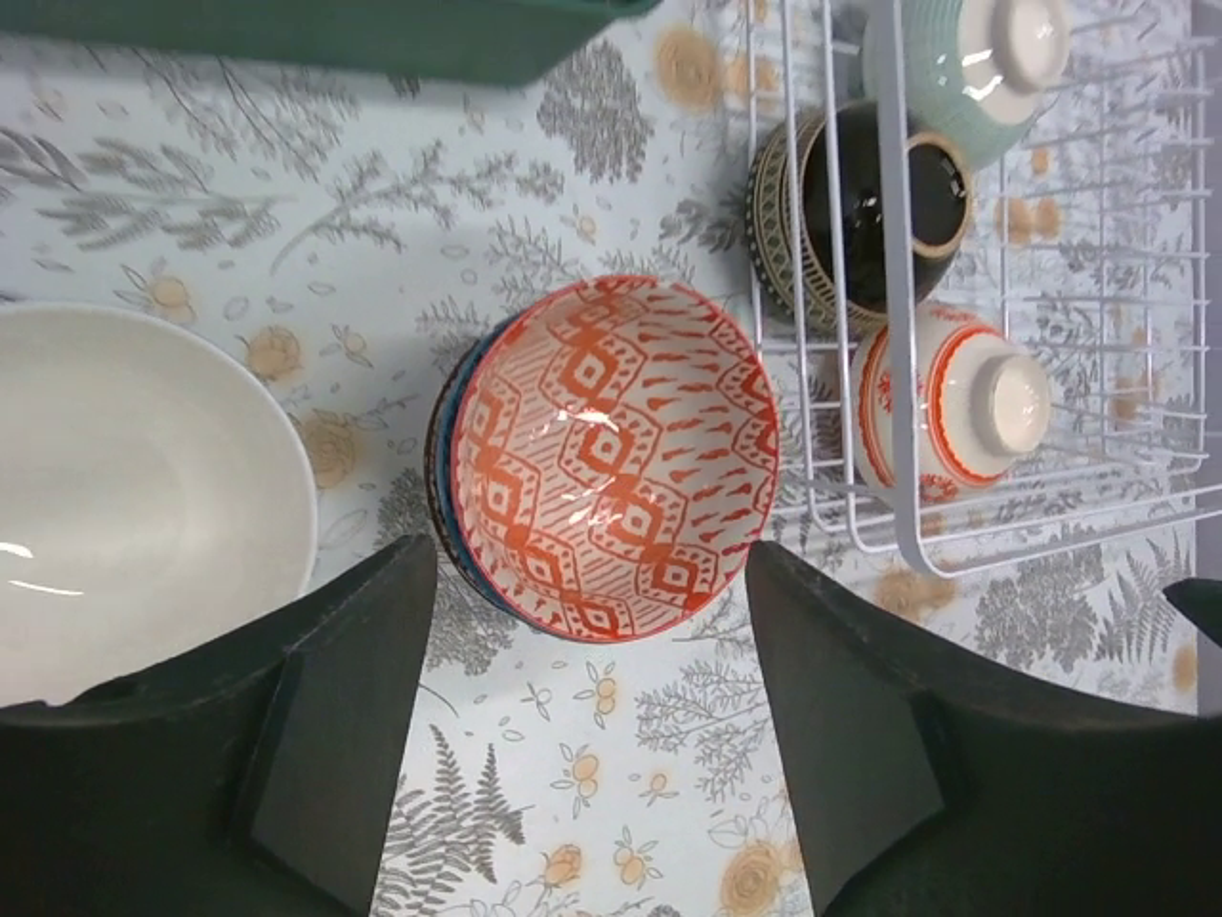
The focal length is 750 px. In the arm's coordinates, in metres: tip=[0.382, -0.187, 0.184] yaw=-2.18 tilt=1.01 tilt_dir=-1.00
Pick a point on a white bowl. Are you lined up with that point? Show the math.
White bowl: at (159, 514)
Spot straight below the gripper: (453, 532)
Gap right in the image ≈ -0.073 m
Gap up in the image ≈ 0.004 m
Image right, in the arm's axes = (cos(yaw), sin(yaw)) = (cos(-2.18), sin(-2.18)) = (-0.572, -0.820)
Image up, in the arm's axes = (-sin(yaw), cos(yaw)) = (0.820, -0.572)
Move = gap right · image right + gap up · image up = -0.073 · (-0.572, -0.820) + 0.004 · (0.820, -0.572) = (0.045, 0.058) m
Target = tip + move = (0.382, -0.187) + (0.045, 0.058) = (0.427, -0.129) m
Length of the move = √(0.045² + 0.058²) = 0.073 m
Lined up (within 0.02 m)? 0.073 ≥ 0.02, so no
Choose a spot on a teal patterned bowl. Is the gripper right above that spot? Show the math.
Teal patterned bowl: at (982, 58)
Spot straight below the gripper: (453, 532)
Gap right in the image ≈ 0.256 m
Gap up in the image ≈ 0.217 m
Image right, in the arm's axes = (cos(yaw), sin(yaw)) = (cos(-2.18), sin(-2.18)) = (-0.572, -0.820)
Image up, in the arm's axes = (-sin(yaw), cos(yaw)) = (0.820, -0.572)
Move = gap right · image right + gap up · image up = 0.256 · (-0.572, -0.820) + 0.217 · (0.820, -0.572) = (0.032, -0.334) m
Target = tip + move = (0.382, -0.187) + (0.032, -0.334) = (0.414, -0.521) m
Length of the move = √(0.032² + (-0.334)²) = 0.336 m
Lined up (within 0.02 m)? 0.336 ≥ 0.02, so no
